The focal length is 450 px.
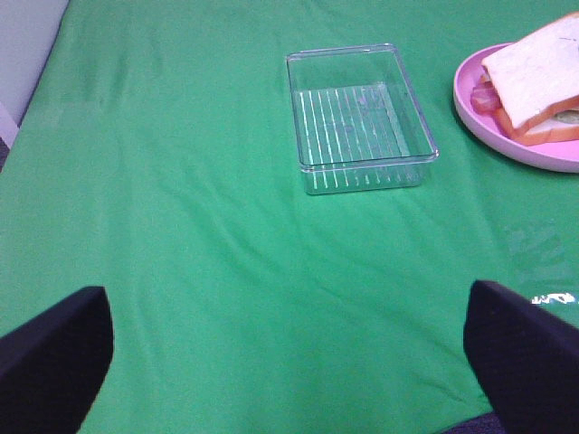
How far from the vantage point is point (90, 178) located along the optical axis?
19.20 inches

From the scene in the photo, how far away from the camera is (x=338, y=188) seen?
1.516 ft

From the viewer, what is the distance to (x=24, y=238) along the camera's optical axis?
44.1 cm

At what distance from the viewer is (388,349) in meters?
0.359

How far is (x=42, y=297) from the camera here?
0.399 m

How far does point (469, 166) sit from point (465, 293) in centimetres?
15.3

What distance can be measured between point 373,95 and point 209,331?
1.141 feet

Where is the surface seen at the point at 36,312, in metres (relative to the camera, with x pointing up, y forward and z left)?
(-0.100, 0.390, 0.217)

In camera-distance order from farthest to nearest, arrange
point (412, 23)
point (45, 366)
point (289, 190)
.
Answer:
point (412, 23)
point (289, 190)
point (45, 366)

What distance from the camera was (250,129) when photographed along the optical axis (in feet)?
1.733

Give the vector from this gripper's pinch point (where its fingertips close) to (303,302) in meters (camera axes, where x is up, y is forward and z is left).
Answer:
(-0.060, 0.266, -0.014)

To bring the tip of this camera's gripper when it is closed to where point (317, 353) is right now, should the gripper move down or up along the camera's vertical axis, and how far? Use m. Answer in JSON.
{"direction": "down", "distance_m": 0.094}

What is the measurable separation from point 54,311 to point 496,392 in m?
0.104

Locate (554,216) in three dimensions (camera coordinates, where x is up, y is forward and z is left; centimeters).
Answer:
(-1.9, 43.4, -25.6)

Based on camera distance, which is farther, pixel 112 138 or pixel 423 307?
pixel 112 138

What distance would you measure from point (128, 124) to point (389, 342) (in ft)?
1.268

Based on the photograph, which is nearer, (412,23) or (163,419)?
(163,419)

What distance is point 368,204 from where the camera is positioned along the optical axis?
45.1 cm

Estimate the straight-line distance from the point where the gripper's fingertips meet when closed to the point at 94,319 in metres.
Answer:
0.048

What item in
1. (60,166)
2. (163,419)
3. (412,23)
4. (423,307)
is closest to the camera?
(163,419)

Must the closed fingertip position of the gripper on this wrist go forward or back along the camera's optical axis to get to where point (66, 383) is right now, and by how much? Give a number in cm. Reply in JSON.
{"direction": "back", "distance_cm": 2.3}

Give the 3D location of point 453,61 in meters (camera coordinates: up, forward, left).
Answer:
(0.181, 0.597, -0.220)

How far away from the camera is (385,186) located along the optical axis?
1.519 ft

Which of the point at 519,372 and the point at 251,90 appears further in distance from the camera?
the point at 251,90

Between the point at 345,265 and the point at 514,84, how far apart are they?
0.292 m

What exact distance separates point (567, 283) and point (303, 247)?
0.231 metres

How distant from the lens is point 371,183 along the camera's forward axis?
46.5 centimetres
